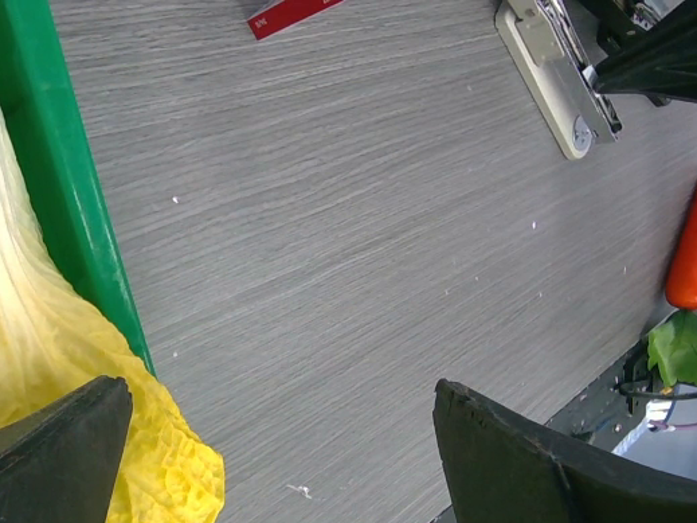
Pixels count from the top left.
### the green tray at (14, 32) less than 180 millimetres from the end effector fingertips
Yes

